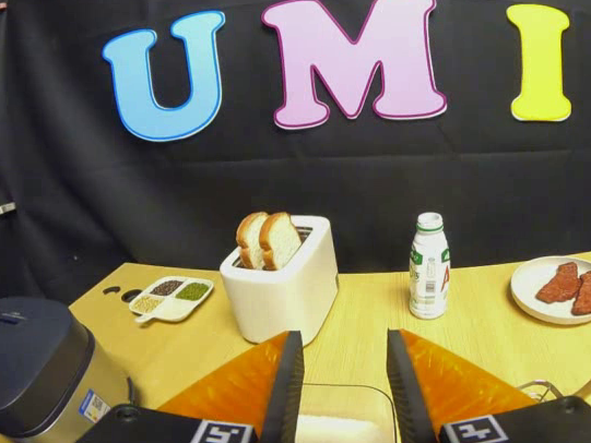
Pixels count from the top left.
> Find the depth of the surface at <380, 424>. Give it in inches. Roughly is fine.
~14 in
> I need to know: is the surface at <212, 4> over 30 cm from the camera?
yes
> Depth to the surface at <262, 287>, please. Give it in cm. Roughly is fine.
~47 cm
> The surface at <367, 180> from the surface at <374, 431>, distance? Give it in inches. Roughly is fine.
~22 in
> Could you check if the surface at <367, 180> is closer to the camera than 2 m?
yes
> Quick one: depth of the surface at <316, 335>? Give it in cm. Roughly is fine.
~55 cm
